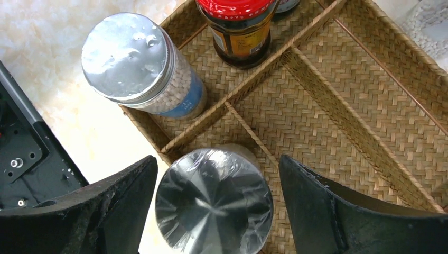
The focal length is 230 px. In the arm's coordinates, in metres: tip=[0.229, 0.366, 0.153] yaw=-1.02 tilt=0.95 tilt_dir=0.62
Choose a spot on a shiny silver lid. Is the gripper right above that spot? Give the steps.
Shiny silver lid: at (214, 203)
Spot straight below the gripper: (218, 160)
Gap right in the image ≈ 0.000 m
Gap up in the image ≈ -0.023 m
Image right, in the arm's axes = (cos(yaw), sin(yaw)) = (cos(-1.02), sin(-1.02)) = (0.523, -0.852)
Image up, in the arm's axes = (-sin(yaw), cos(yaw)) = (0.852, 0.523)
Move = gap right × image right + gap up × image up = 0.000 × (0.523, -0.852) + (-0.023) × (0.852, 0.523) = (-0.020, -0.012) m
Goal = tip + move = (0.229, 0.366) + (-0.020, -0.012) = (0.209, 0.354) m
Length of the move = √((-0.020)² + (-0.012)²) = 0.023 m
Lined up (within 0.02 m)? 0.023 ≥ 0.02, so no
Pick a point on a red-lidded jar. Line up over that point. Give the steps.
Red-lidded jar: at (240, 21)
Spot straight below the gripper: (218, 160)
Gap right in the image ≈ 0.015 m
Gap up in the image ≈ 0.097 m
Image right, in the arm's axes = (cos(yaw), sin(yaw)) = (cos(-1.02), sin(-1.02)) = (0.523, -0.852)
Image up, in the arm's axes = (-sin(yaw), cos(yaw)) = (0.852, 0.523)
Move = gap right × image right + gap up × image up = 0.015 × (0.523, -0.852) + 0.097 × (0.852, 0.523) = (0.090, 0.038) m
Goal = tip + move = (0.229, 0.366) + (0.090, 0.038) = (0.319, 0.404) m
Length of the move = √(0.090² + 0.038²) = 0.098 m
Already lined up (within 0.02 m)? 0.098 ≥ 0.02, so no
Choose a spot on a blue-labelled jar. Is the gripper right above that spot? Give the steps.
Blue-labelled jar: at (132, 58)
Spot straight below the gripper: (218, 160)
Gap right in the image ≈ -0.051 m
Gap up in the image ≈ 0.062 m
Image right, in the arm's axes = (cos(yaw), sin(yaw)) = (cos(-1.02), sin(-1.02)) = (0.523, -0.852)
Image up, in the arm's axes = (-sin(yaw), cos(yaw)) = (0.852, 0.523)
Move = gap right × image right + gap up × image up = -0.051 × (0.523, -0.852) + 0.062 × (0.852, 0.523) = (0.026, 0.076) m
Goal = tip + move = (0.229, 0.366) + (0.026, 0.076) = (0.255, 0.442) m
Length of the move = √(0.026² + 0.076²) = 0.080 m
Lined up (within 0.02 m)? 0.080 ≥ 0.02, so no
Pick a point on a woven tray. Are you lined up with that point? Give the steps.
Woven tray: at (338, 106)
Spot straight below the gripper: (218, 160)
Gap right in the image ≈ 0.113 m
Gap up in the image ≈ 0.050 m
Image right, in the arm's axes = (cos(yaw), sin(yaw)) = (cos(-1.02), sin(-1.02)) = (0.523, -0.852)
Image up, in the arm's axes = (-sin(yaw), cos(yaw)) = (0.852, 0.523)
Move = gap right × image right + gap up × image up = 0.113 × (0.523, -0.852) + 0.050 × (0.852, 0.523) = (0.102, -0.070) m
Goal = tip + move = (0.229, 0.366) + (0.102, -0.070) = (0.331, 0.296) m
Length of the move = √(0.102² + (-0.070)²) = 0.124 m
Lined up (within 0.02 m)? 0.124 ≥ 0.02, so no
